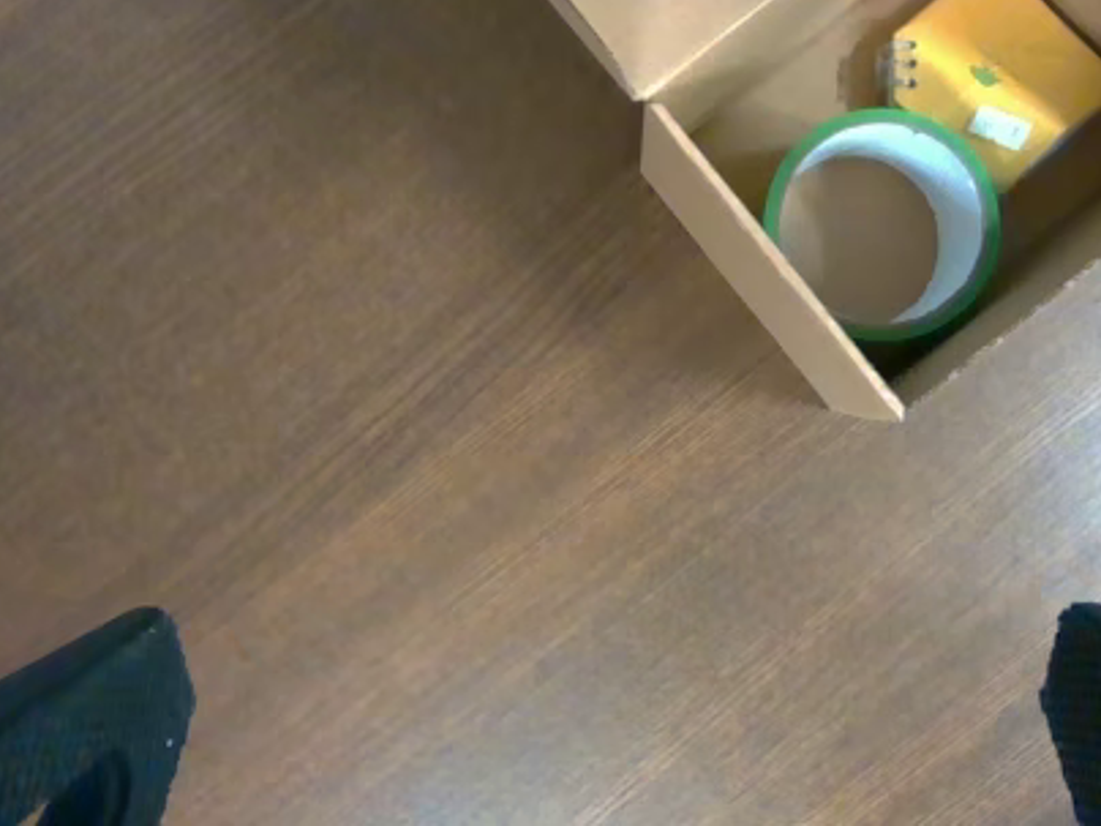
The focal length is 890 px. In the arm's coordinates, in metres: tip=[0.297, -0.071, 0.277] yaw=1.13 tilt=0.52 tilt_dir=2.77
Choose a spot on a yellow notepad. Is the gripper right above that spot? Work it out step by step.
Yellow notepad: at (998, 74)
Going straight down, the gripper lands at: (651, 457)
Offset right in the picture ≈ 0.140 m
Offset up in the picture ≈ 0.160 m
Picture right, in the arm's axes = (cos(yaw), sin(yaw)) = (cos(1.13), sin(1.13)) = (0.427, 0.904)
Picture up, in the arm's axes = (-sin(yaw), cos(yaw)) = (-0.904, 0.427)
Move = offset right × picture right + offset up × picture up = 0.140 × (0.427, 0.904) + 0.160 × (-0.904, 0.427) = (-0.085, 0.195) m
Goal = tip + move = (0.297, -0.071) + (-0.085, 0.195) = (0.212, 0.124) m
Distance to move = √((-0.085)² + 0.195²) = 0.213 m
Lined up (within 0.02 m)? 0.213 ≥ 0.02, so no
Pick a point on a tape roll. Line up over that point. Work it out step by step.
Tape roll: at (889, 134)
Going straight down, the gripper lands at: (651, 457)
Offset right in the picture ≈ 0.092 m
Offset up in the picture ≈ 0.131 m
Picture right, in the arm's axes = (cos(yaw), sin(yaw)) = (cos(1.13), sin(1.13)) = (0.427, 0.904)
Picture up, in the arm's axes = (-sin(yaw), cos(yaw)) = (-0.904, 0.427)
Move = offset right × picture right + offset up × picture up = 0.092 × (0.427, 0.904) + 0.131 × (-0.904, 0.427) = (-0.079, 0.139) m
Goal = tip + move = (0.297, -0.071) + (-0.079, 0.139) = (0.218, 0.068) m
Distance to move = √((-0.079)² + 0.139²) = 0.160 m
Lined up already (within 0.02 m)? 0.160 ≥ 0.02, so no
